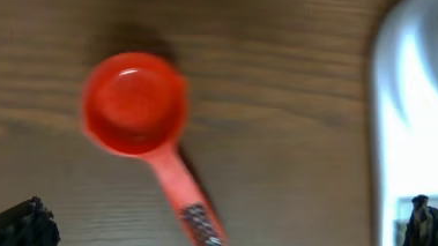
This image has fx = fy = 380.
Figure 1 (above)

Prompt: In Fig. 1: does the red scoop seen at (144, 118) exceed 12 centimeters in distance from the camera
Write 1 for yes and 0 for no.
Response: 1

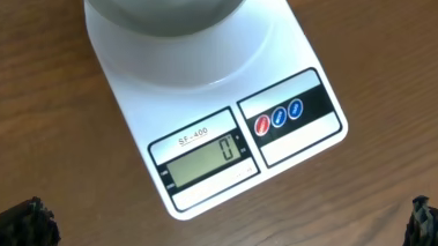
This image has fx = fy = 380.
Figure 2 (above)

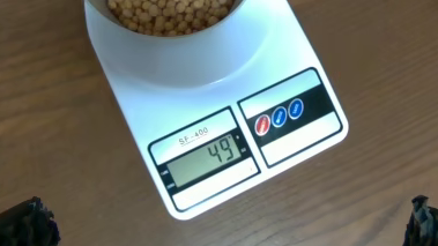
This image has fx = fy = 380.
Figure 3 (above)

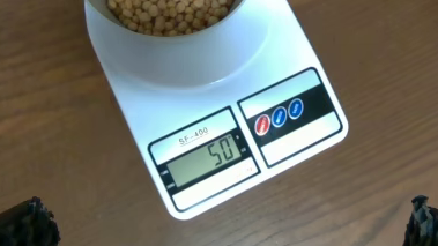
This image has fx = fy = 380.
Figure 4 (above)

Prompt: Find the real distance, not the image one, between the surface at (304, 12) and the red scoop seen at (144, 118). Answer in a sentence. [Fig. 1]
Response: I get 14.6 centimeters.

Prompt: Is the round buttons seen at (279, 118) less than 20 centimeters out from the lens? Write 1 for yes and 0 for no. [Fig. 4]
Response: 0

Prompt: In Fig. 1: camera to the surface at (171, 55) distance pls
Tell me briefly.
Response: Roughly 27.2 centimeters from the viewpoint.

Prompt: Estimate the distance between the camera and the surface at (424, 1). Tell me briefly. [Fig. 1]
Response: Estimated at 26.0 centimeters.

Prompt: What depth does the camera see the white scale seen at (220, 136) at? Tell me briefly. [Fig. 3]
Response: 28.2 centimeters from the camera.

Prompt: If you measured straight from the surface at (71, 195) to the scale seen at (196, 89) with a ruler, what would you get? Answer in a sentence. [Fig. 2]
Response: The distance is about 12.5 centimeters.

